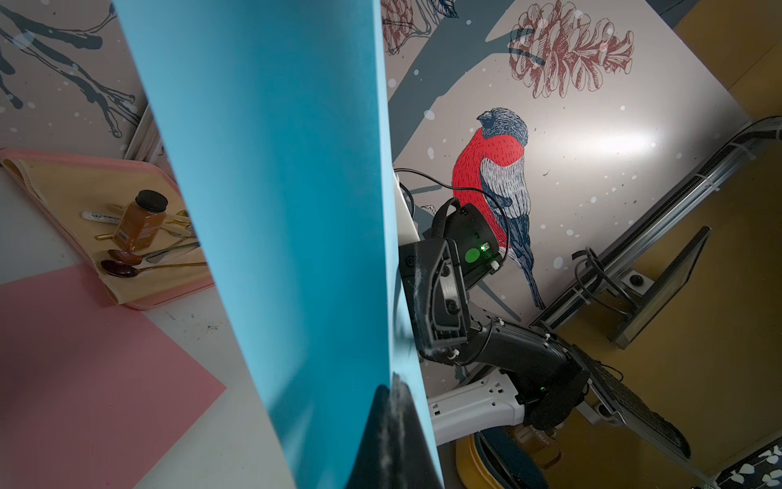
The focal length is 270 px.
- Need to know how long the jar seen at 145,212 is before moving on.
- 0.114 meters
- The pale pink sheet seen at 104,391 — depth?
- 0.348 meters
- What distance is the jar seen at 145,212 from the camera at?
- 0.473 meters
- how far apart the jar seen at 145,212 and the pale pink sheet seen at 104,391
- 0.263 meters
